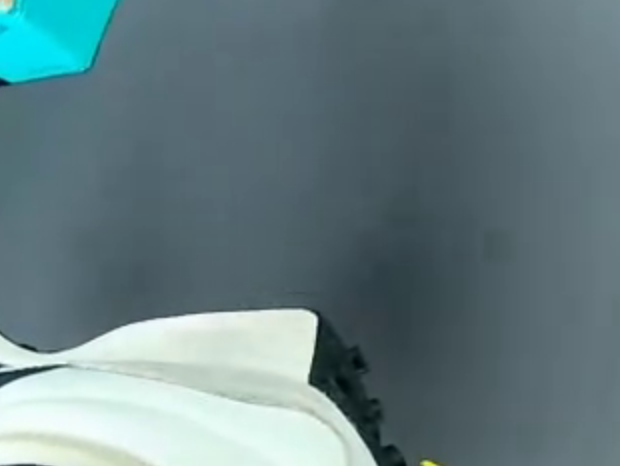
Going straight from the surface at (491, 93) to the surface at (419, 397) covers 302 millimeters.
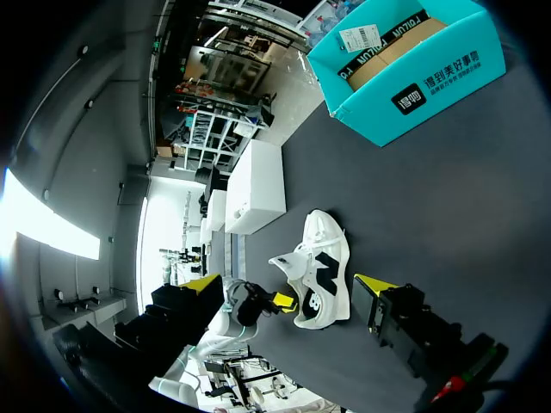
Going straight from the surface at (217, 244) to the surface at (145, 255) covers 3352 millimeters.
